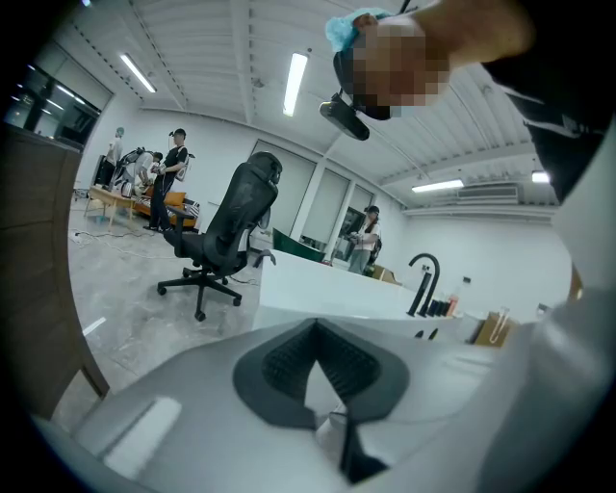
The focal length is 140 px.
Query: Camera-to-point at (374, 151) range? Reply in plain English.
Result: The photo places the point at (374, 151) at a depth of 100.8 in.
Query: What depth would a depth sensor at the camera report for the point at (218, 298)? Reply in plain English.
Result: In this image, the depth of the point at (218, 298) is roughly 41.2 in.
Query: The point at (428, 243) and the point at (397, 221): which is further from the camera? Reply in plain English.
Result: As for the point at (428, 243) and the point at (397, 221), the farther away is the point at (397, 221).
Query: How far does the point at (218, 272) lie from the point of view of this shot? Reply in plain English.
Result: The camera is separated from the point at (218, 272) by 31.8 in.
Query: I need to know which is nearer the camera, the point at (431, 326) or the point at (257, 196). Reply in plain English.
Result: For the point at (431, 326) versus the point at (257, 196), closer to the camera is the point at (431, 326).
